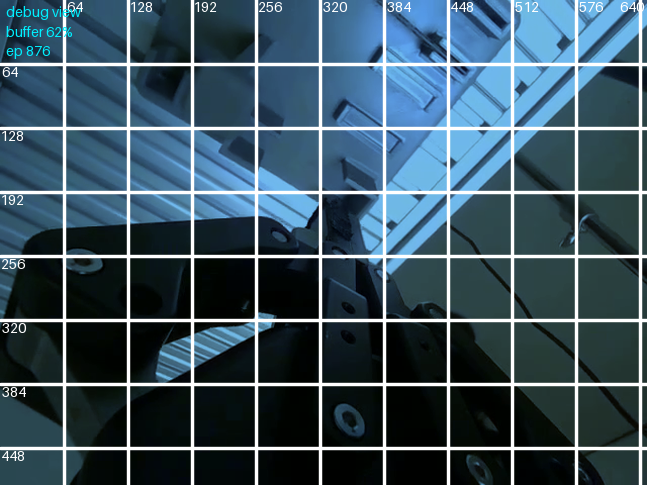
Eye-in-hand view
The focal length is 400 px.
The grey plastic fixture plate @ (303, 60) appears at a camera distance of 30cm.
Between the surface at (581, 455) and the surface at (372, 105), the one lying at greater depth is the surface at (372, 105).
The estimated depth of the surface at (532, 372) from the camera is 179cm.
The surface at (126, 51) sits 30cm from the camera.
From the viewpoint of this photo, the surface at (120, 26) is 29cm away.
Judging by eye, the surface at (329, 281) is 10cm from the camera.
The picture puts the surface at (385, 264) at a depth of 42cm.
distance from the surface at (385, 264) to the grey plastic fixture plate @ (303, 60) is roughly 21cm
